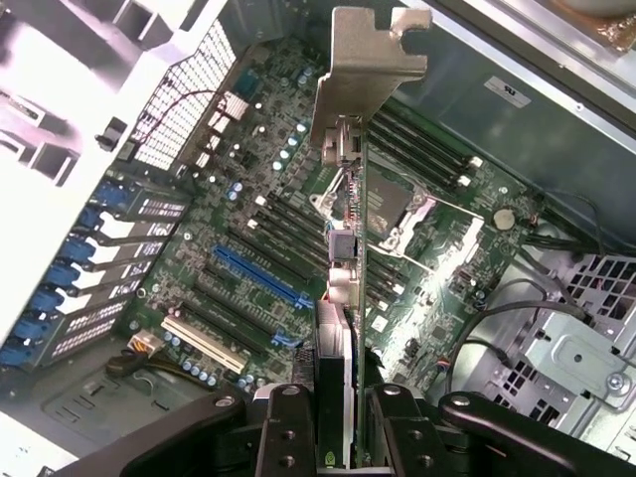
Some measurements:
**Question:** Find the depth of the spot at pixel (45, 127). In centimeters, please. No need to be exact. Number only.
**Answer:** 36

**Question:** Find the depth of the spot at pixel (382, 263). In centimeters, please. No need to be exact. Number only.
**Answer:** 36

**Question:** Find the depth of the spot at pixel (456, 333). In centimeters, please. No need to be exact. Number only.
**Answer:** 37

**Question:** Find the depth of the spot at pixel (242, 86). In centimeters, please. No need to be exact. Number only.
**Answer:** 35

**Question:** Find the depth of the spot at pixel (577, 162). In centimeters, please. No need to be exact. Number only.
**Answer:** 28

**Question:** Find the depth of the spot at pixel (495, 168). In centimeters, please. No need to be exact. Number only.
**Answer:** 37

